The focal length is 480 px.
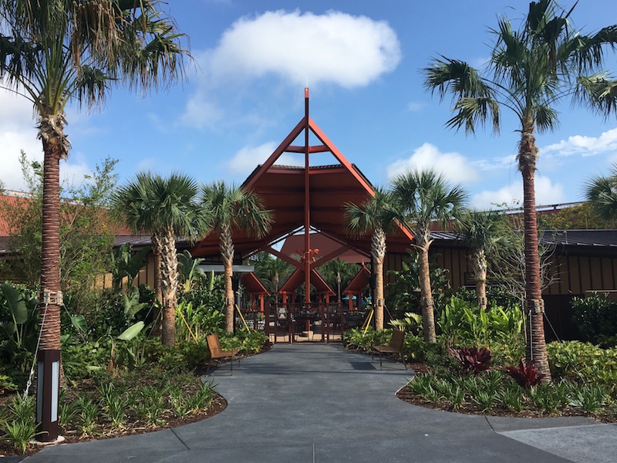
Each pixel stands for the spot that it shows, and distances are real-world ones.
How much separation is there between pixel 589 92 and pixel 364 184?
377 inches

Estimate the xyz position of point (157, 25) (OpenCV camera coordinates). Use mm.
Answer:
(-2472, -3370, 7926)

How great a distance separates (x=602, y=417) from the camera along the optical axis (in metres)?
6.77

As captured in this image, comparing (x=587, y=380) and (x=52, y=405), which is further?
(x=587, y=380)

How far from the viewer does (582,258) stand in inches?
607

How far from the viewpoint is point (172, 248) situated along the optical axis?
12.2 metres

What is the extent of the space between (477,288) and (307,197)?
783 centimetres

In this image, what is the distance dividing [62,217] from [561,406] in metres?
11.7

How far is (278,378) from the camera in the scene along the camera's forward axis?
10211 millimetres

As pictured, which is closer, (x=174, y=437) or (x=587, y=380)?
(x=174, y=437)

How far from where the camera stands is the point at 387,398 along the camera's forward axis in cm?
824

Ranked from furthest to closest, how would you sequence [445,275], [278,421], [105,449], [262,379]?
[445,275]
[262,379]
[278,421]
[105,449]

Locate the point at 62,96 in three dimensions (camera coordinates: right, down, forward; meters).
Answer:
(-3.67, -2.02, 7.22)

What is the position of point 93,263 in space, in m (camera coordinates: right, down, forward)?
(-5.47, 0.81, 12.30)

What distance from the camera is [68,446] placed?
19.1 ft

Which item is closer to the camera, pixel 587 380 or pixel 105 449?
pixel 105 449

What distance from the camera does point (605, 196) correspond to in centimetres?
1253

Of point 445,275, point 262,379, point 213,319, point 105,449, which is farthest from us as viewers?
point 445,275

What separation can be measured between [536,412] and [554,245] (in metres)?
9.42

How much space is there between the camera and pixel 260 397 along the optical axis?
8406 mm

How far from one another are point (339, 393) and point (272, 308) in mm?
12822

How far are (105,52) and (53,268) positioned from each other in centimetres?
317

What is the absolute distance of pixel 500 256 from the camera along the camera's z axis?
1515 cm
